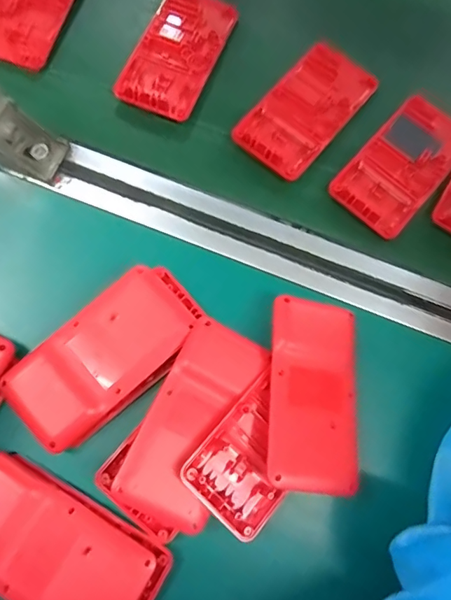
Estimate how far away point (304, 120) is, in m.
0.359
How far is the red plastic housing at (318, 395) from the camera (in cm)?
29.7
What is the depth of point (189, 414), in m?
0.283
